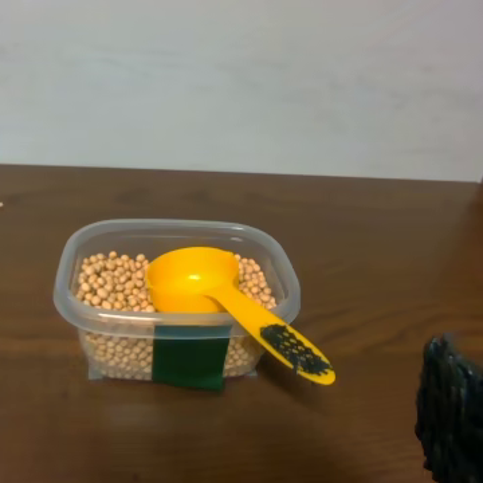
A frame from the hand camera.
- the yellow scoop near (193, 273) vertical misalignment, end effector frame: Down 7.8 cm.
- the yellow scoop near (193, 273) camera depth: 30.8 cm.
